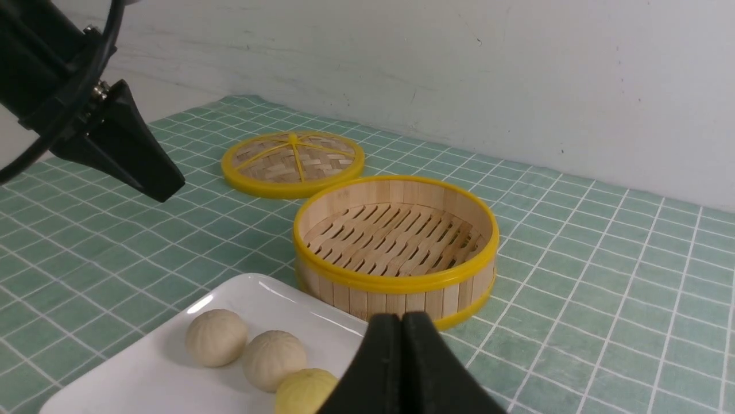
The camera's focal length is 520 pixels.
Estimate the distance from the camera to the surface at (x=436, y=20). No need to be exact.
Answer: approximately 828 mm
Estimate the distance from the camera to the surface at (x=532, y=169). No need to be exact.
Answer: approximately 849 mm
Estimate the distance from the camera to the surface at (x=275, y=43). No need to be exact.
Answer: approximately 1053 mm
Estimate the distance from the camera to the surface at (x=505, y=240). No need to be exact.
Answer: approximately 660 mm
